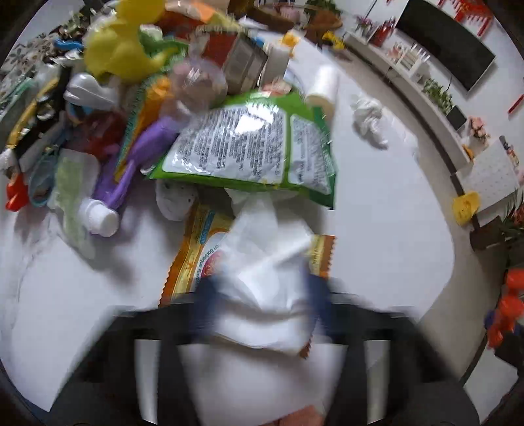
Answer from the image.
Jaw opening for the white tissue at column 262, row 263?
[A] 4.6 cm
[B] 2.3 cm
[A]
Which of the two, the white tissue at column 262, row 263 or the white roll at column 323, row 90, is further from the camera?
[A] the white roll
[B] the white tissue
[A]
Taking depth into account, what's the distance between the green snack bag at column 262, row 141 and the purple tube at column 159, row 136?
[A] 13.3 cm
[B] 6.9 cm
[B]
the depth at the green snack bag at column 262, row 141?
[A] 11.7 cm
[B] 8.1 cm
[A]
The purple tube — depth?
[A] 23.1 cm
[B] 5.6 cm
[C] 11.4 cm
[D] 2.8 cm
[C]
